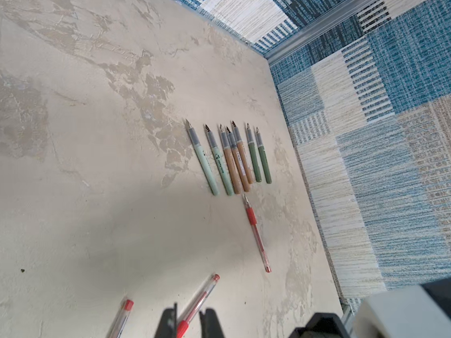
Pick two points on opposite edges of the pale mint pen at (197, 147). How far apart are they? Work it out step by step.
Real size ~ 12.4 cm
Edge pixels: (187, 120), (216, 194)
Size in pixels = sqrt((216 - 187)**2 + (194 - 120)**2) = 79 px
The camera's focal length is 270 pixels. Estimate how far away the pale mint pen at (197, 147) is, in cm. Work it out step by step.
Distance from the camera = focal length * real size / size in pixels = 270 * 12.4 / 79 = 42.4 cm
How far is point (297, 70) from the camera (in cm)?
83.2
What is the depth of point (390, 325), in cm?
8.9
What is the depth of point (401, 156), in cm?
66.7
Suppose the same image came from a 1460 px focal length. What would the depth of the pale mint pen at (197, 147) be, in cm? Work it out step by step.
Distance from the camera = focal length * real size / size in pixels = 1460 * 12.4 / 79 = 229.2 cm
